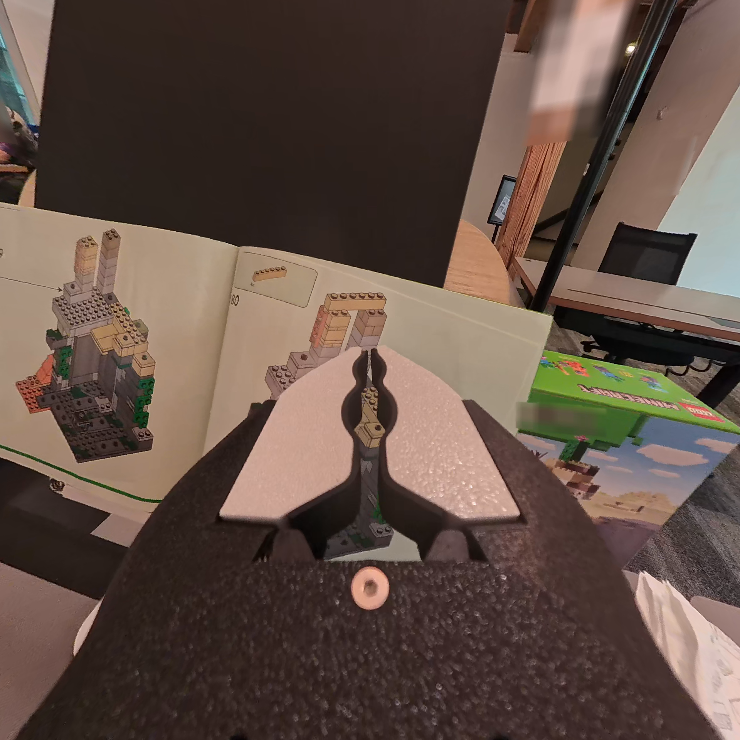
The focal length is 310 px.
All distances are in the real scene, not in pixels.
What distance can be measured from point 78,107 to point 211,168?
0.106 metres

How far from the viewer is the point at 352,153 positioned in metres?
0.175

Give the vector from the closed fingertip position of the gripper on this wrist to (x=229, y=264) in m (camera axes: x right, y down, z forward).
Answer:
(-0.086, -0.056, 0.046)

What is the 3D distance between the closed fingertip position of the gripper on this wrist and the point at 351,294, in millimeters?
42

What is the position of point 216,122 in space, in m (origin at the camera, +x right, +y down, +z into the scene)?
(-0.091, -0.147, 0.185)

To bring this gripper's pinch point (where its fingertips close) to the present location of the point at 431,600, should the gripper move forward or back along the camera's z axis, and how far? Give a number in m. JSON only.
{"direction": "back", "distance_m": 0.096}

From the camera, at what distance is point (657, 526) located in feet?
0.843

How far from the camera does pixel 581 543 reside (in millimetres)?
59

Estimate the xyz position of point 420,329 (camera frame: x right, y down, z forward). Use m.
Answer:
(0.028, -0.022, 0.171)

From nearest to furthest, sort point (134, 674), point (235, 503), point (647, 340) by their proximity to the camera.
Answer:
point (134, 674), point (235, 503), point (647, 340)

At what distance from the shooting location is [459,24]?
16.4cm

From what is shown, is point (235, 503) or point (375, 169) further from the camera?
point (375, 169)

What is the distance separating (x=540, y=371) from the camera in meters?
0.250

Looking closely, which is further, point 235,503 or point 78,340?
point 78,340

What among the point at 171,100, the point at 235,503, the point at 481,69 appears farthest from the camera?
the point at 171,100

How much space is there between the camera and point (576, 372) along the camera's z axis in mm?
257

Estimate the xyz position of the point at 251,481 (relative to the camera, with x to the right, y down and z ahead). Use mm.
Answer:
(-27, 25, 71)

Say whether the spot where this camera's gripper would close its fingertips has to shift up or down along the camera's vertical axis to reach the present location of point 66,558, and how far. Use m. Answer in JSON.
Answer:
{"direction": "down", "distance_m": 0.208}

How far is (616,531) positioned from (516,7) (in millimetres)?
6254

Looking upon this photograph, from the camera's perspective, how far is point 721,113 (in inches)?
112.53

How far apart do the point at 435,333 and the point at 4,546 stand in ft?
1.642

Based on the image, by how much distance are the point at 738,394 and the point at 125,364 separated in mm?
3635

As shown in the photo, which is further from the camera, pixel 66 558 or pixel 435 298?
pixel 66 558

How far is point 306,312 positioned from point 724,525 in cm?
208.6

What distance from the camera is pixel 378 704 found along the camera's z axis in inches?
1.52

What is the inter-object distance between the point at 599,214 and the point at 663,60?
1732 millimetres

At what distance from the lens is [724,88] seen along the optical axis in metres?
2.881
